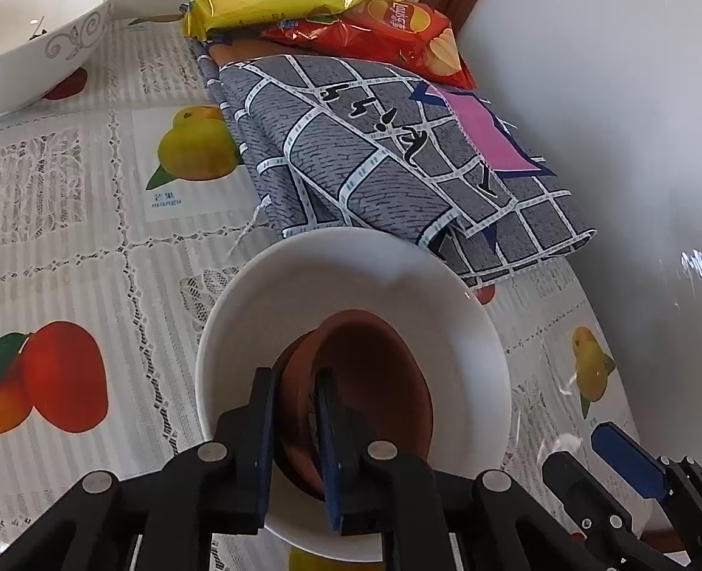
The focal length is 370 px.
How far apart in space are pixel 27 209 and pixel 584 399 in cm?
40.6

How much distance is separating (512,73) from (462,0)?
133mm

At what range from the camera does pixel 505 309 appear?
250mm

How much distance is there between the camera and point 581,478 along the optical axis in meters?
0.12

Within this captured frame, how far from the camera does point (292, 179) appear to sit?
192 mm

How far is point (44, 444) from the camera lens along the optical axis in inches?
4.28

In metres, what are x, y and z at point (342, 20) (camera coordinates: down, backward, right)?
(-0.240, -0.279, 0.002)

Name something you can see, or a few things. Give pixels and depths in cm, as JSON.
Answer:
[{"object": "brown bowl", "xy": [360, 384], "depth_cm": 13.4}]

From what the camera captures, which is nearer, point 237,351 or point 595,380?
point 237,351

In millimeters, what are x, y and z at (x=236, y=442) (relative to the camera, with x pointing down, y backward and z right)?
(36, -78, -25)

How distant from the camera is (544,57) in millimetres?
370

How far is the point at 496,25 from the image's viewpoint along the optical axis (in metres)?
0.40

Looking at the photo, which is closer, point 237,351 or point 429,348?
point 237,351

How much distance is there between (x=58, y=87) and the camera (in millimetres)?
192

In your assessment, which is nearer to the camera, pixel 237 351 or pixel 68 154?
pixel 237 351

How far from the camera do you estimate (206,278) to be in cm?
17.7

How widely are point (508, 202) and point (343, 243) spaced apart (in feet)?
0.56

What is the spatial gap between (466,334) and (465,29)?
1.662 ft
